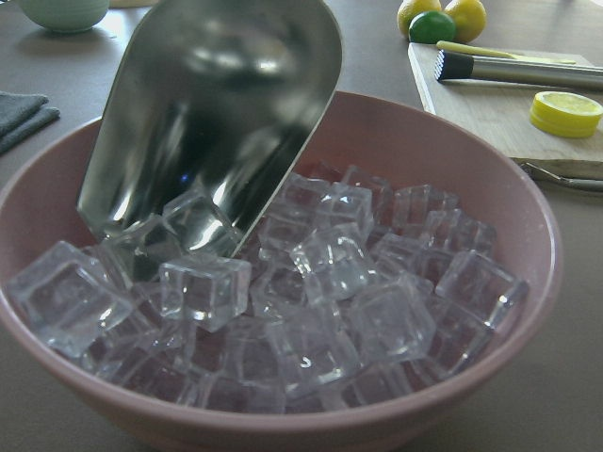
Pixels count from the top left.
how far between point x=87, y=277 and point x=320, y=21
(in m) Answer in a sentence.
The direct distance between point x=87, y=277 and point x=320, y=21 works out to 0.149 m.
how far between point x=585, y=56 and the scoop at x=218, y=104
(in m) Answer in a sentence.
The direct distance between point x=585, y=56 and the scoop at x=218, y=104 works out to 0.681 m.
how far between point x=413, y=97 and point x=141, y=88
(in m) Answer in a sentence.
The direct distance between point x=413, y=97 and point x=141, y=88 works out to 0.366 m.
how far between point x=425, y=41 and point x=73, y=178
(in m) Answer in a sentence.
The direct distance between point x=425, y=41 and point x=73, y=178 works out to 0.568 m.
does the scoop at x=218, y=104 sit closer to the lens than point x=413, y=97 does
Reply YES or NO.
YES
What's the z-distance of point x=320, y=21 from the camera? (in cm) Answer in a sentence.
Measured from the camera, point x=320, y=21 is 20.3 cm away.
